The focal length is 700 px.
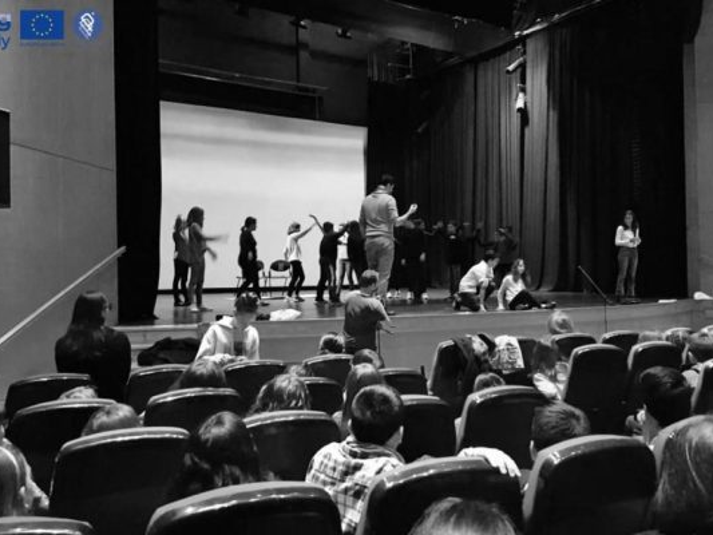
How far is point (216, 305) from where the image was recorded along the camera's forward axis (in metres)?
9.96

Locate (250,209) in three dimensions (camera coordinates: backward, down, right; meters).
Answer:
(-14.06, -1.17, -2.11)

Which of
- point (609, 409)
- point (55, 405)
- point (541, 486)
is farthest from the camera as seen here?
point (609, 409)

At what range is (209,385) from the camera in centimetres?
325

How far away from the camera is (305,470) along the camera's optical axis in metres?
2.50

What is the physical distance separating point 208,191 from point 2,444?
1122cm

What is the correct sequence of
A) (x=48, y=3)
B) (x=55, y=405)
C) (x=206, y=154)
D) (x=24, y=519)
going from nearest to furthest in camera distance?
(x=24, y=519), (x=55, y=405), (x=48, y=3), (x=206, y=154)

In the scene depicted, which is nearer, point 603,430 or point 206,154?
point 603,430

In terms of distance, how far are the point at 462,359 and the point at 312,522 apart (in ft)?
10.4

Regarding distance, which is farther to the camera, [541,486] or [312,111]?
[312,111]

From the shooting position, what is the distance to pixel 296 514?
144 centimetres

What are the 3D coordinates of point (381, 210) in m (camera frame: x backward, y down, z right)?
(-8.09, -0.66, 0.30)

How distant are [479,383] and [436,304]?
255 inches

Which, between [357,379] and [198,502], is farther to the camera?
[357,379]

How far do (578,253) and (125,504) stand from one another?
39.8ft

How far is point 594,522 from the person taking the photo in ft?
5.97

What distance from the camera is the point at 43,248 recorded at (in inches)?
245

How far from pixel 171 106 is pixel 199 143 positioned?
0.85m

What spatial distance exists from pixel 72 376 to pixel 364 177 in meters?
13.2

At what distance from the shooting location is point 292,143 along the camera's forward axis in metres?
14.8

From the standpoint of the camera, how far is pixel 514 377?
14.0 feet

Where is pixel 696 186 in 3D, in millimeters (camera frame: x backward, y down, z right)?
(-11437, -1360, 5706)

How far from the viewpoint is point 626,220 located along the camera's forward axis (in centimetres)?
1079
